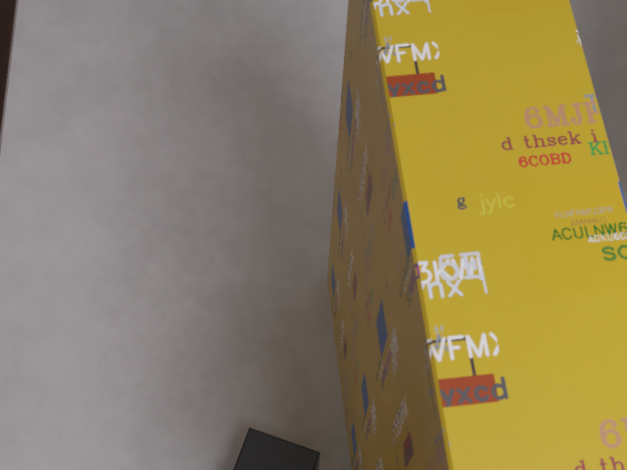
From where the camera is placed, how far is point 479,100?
23.8cm

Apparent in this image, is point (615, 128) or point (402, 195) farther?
point (615, 128)

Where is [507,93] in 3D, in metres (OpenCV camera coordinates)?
(0.049, -0.036, 0.239)

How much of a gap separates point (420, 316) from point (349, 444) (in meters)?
0.267

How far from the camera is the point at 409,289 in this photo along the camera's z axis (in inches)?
9.11

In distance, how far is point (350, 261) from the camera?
0.374m

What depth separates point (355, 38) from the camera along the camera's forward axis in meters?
0.290

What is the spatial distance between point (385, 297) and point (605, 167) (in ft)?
0.253

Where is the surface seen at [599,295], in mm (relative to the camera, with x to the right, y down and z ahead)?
(66, 14, 217)

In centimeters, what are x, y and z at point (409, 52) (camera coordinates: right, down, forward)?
(2.5, -4.7, 24.4)

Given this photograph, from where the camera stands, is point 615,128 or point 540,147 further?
point 615,128

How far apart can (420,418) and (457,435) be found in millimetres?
30

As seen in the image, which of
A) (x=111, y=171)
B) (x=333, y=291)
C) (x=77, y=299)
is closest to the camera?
(x=333, y=291)

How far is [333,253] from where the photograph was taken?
453mm

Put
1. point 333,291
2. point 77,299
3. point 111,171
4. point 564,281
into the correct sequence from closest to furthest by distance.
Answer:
point 564,281 < point 333,291 < point 77,299 < point 111,171

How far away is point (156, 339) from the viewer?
500 millimetres

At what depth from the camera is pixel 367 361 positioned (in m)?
0.344

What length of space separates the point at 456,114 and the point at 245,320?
0.947 ft

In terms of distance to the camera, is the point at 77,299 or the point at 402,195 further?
the point at 77,299

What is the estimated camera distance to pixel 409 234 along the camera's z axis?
0.731 feet

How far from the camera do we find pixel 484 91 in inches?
9.41

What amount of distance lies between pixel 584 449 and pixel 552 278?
4.0 centimetres

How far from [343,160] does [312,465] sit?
157 mm
